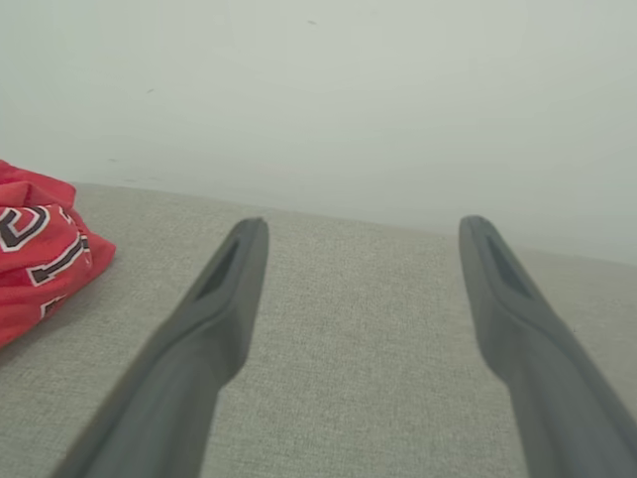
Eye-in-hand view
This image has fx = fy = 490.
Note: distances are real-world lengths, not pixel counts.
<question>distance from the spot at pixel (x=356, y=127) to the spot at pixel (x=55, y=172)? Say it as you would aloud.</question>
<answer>four hundred fifty-seven millimetres</answer>
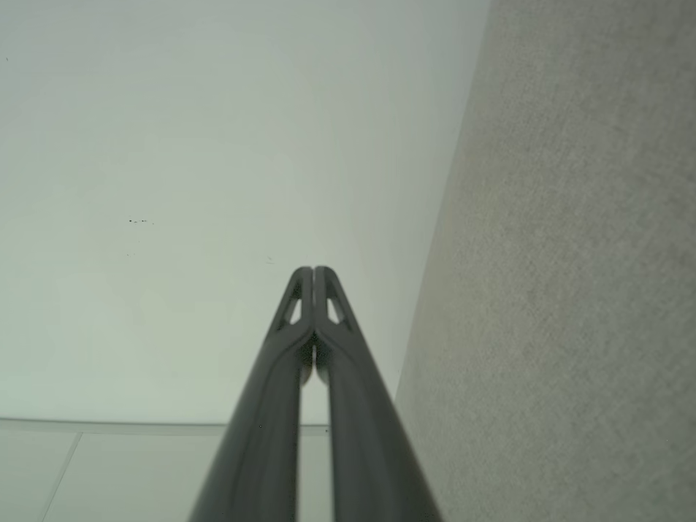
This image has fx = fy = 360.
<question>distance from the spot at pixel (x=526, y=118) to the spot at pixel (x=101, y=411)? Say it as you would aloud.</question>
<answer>nine hundred ten millimetres</answer>
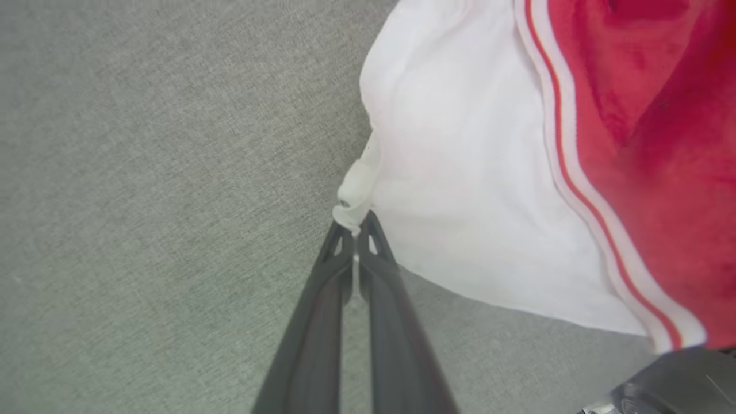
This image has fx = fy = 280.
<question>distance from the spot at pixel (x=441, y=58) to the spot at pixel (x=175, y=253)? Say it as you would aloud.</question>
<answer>one hundred fifty-two millimetres</answer>
